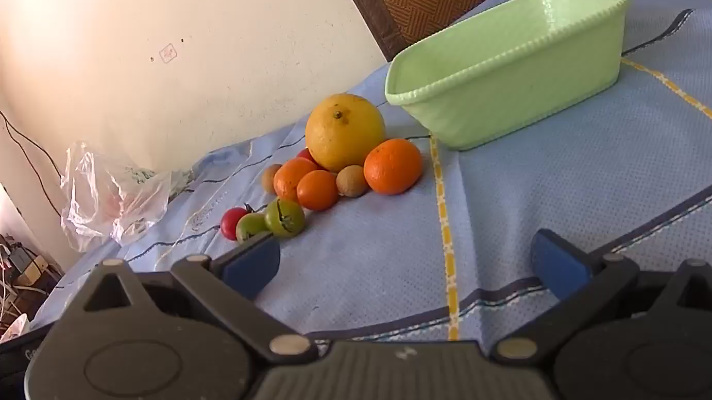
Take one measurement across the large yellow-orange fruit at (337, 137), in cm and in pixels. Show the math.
Physical size: about 6.1 cm
Endpoints: (317, 162), (368, 101)
Size in the image = sqrt((368 - 317)^2 + (162 - 101)^2) = 80 px
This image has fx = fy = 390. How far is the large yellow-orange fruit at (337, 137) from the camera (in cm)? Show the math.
Distance = focal length * physical size / size in the image = 390 * 6.1 / 80 = 29.7 cm
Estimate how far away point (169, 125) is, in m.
0.605
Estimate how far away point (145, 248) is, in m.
0.393
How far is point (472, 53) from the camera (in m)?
0.359
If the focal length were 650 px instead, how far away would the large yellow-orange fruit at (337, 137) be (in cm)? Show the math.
Distance = focal length * physical size / size in the image = 650 * 6.1 / 80 = 49.6 cm
